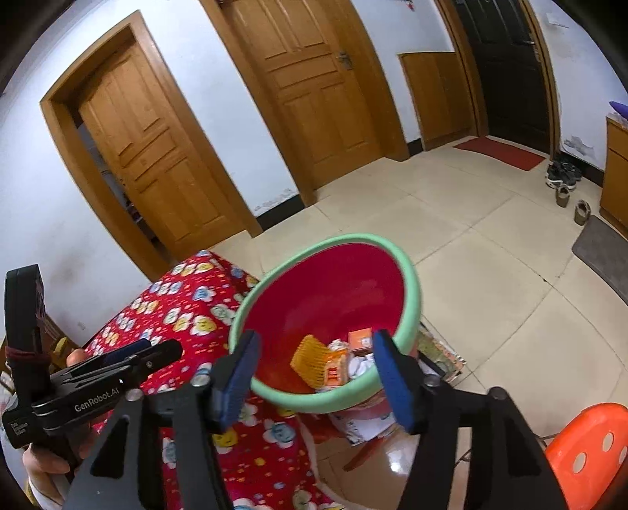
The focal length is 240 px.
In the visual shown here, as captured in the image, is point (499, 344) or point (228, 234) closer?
point (499, 344)

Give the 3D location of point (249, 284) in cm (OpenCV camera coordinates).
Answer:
(-15.6, 2.9, 56.3)

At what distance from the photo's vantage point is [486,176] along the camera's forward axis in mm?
1191

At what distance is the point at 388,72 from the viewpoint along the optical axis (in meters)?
1.264

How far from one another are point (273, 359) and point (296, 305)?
0.098 metres

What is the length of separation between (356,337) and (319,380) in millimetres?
110

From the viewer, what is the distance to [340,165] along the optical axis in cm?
182.5

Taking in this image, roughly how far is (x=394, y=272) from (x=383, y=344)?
201 mm

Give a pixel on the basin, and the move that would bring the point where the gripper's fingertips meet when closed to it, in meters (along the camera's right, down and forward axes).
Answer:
[412, 298], offset (0.094, -0.011, 0.091)

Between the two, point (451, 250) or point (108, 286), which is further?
point (108, 286)

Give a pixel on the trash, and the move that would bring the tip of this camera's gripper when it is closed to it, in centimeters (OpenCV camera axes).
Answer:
(338, 363), offset (4.0, 12.5, 27.8)

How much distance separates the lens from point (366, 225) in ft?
4.199

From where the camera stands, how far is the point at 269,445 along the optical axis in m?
0.195

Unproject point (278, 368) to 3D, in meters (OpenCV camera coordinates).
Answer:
(-0.056, 0.148, 0.351)

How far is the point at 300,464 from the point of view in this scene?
19.7 cm

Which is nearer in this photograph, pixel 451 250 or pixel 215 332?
pixel 215 332

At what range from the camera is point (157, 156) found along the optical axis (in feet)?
4.404

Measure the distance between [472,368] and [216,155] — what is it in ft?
5.435

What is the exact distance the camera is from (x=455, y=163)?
1.428 metres
